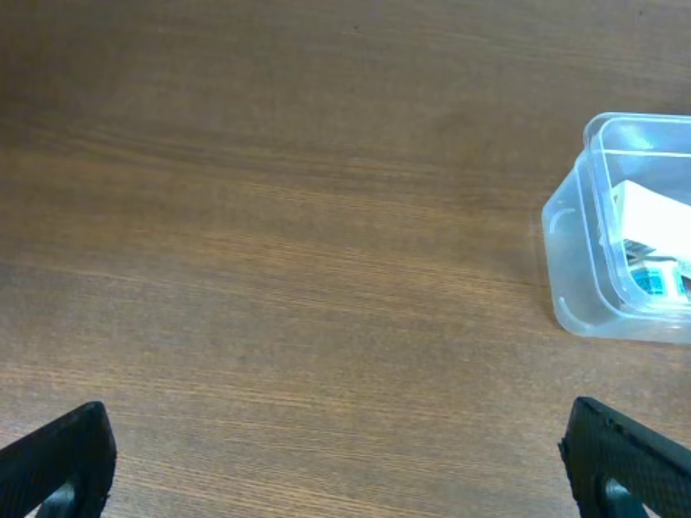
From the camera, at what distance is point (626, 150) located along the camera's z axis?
33.0 centimetres

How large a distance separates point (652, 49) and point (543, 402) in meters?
0.376

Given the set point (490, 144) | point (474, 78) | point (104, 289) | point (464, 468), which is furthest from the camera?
point (474, 78)

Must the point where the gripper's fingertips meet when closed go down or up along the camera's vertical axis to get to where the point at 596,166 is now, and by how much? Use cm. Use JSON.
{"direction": "up", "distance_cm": 8.9}

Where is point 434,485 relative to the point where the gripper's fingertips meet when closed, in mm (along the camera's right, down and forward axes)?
(58, 111, 203)

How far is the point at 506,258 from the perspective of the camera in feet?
1.190

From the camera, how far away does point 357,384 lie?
0.320 meters

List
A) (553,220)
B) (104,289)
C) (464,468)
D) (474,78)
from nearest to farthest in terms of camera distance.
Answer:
(464,468), (104,289), (553,220), (474,78)

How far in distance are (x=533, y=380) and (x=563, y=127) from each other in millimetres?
231

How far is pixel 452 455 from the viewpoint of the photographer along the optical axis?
0.306m

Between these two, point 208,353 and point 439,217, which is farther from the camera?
point 439,217

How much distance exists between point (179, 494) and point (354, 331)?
15.2 centimetres

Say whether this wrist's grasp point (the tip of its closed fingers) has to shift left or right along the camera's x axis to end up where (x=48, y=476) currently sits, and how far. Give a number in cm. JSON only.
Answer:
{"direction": "left", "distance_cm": 4.7}

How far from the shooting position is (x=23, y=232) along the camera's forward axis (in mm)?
350

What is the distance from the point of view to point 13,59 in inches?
16.28

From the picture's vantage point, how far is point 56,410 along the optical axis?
0.995 ft

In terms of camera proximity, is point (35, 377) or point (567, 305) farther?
point (567, 305)

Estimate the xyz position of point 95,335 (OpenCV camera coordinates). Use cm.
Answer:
(-17.4, 5.4, 32.3)

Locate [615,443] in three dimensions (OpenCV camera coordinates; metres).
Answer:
(0.046, 0.031, 0.078)

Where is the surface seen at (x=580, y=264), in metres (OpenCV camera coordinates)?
(0.164, 0.003, 0.325)

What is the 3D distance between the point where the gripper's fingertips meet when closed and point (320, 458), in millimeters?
227

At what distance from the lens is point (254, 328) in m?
0.331

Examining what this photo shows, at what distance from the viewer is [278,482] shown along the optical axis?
0.294 meters

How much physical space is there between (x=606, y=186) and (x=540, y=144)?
0.147 m

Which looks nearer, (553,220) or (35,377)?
(35,377)

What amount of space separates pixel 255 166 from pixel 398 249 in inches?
5.32

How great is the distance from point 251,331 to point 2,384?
6.57 inches
